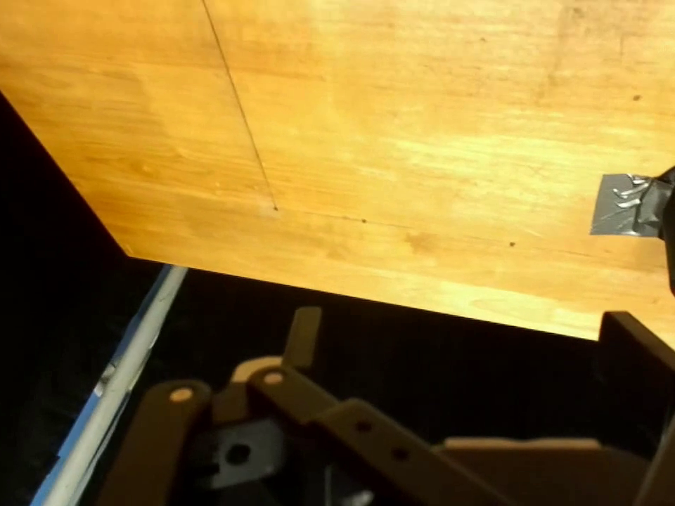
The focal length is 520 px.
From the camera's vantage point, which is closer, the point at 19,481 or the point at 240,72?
the point at 240,72

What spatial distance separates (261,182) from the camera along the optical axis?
0.473 meters

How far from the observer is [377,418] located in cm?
9.3

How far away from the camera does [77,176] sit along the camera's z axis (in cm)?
55.3

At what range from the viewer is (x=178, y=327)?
3.115 feet

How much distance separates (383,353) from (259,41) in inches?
23.32

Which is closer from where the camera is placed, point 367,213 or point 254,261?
point 367,213

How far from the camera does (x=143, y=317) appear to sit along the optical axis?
38.03 inches

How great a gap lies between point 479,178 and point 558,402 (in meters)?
0.552

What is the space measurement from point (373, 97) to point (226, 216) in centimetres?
24.5

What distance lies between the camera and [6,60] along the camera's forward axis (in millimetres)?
432

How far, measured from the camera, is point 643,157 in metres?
0.337

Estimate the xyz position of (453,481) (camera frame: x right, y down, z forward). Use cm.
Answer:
(1.7, 3.3, 7.4)

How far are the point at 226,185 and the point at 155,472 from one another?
424 mm

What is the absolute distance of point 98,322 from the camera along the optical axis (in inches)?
34.93

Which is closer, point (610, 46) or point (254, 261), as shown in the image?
point (610, 46)

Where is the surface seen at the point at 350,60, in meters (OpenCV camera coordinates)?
(0.009, -0.125, 0.335)

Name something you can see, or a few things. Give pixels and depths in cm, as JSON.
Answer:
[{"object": "wooden table", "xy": [403, 176], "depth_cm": 40.9}]
